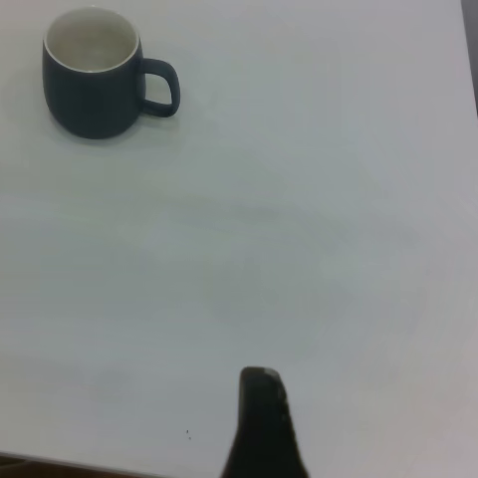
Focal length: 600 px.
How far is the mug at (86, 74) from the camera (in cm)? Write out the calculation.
Actual size ≈ 9.5 cm
Endpoints: (44, 90), (143, 55)
Size in pixels = √((143 − 44)² + (90 − 55)²) = 105 px
Distance from the camera = focal length × actual size ÷ size in pixels = 600 × 9.5 ÷ 105 = 54.3 cm
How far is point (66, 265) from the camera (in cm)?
51.2
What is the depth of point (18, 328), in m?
0.48
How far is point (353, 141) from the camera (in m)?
0.59
